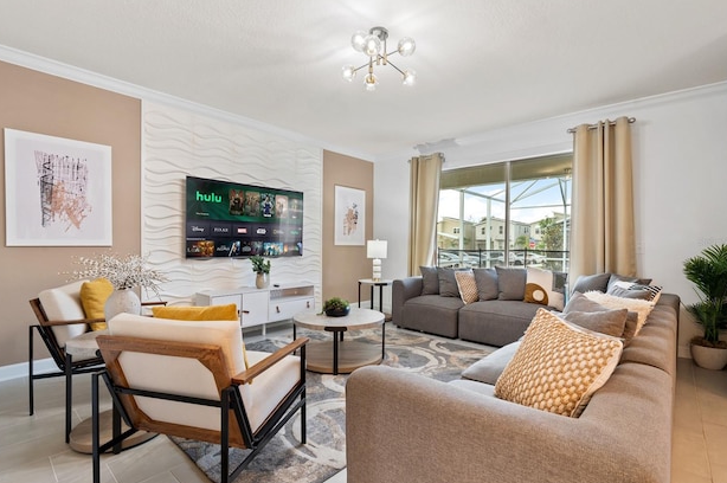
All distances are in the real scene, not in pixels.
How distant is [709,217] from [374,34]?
11.9 feet

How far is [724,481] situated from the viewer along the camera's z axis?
5.66 feet

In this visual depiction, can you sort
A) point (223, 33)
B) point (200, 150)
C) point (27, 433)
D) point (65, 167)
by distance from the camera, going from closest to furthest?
point (27, 433) → point (223, 33) → point (65, 167) → point (200, 150)

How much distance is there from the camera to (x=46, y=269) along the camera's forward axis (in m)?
3.01

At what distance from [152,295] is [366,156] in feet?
12.8

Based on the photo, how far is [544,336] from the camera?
133 cm

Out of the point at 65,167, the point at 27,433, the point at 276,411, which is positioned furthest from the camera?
the point at 65,167

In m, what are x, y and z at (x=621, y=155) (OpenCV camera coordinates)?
(2.79, -0.93, 3.81)

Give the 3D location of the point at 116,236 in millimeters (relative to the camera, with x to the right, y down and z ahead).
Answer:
(-2409, -52, 3399)

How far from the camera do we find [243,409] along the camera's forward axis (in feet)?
4.58

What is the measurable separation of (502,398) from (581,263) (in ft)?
10.9

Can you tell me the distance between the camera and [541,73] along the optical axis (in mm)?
3168

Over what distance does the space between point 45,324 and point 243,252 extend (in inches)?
89.6

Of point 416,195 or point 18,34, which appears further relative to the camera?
point 416,195

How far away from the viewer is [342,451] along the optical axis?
1.89 m

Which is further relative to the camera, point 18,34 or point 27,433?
point 18,34

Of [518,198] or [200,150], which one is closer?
[200,150]

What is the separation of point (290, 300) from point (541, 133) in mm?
3883

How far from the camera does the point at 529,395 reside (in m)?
1.19

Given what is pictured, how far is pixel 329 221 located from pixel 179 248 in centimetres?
227

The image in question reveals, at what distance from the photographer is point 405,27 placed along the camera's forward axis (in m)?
2.50

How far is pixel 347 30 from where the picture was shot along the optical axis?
99.6 inches

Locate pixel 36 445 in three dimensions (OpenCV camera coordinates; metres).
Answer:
(-1.82, 1.14, 1.94)
